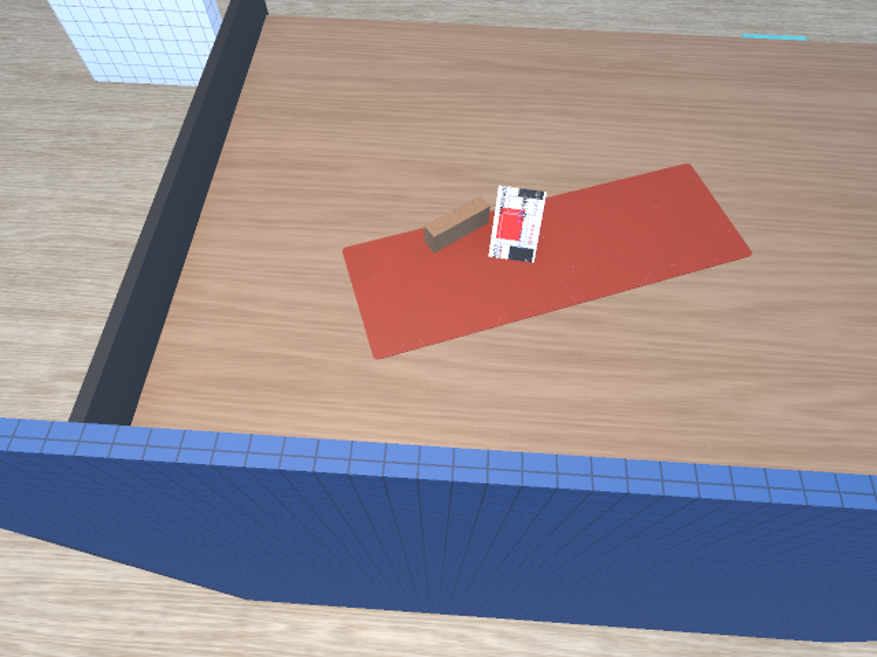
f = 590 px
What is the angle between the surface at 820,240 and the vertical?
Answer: Around 90 deg
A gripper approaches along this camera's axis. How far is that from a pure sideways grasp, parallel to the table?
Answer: Around 61 deg
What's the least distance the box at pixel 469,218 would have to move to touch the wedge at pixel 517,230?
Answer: Around 0.9 cm
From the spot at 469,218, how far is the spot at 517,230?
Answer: Around 8.2 cm
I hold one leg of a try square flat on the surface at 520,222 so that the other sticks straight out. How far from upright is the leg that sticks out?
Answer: Around 54 deg
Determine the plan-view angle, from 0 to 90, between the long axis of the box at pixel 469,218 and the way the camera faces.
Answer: Around 55 deg
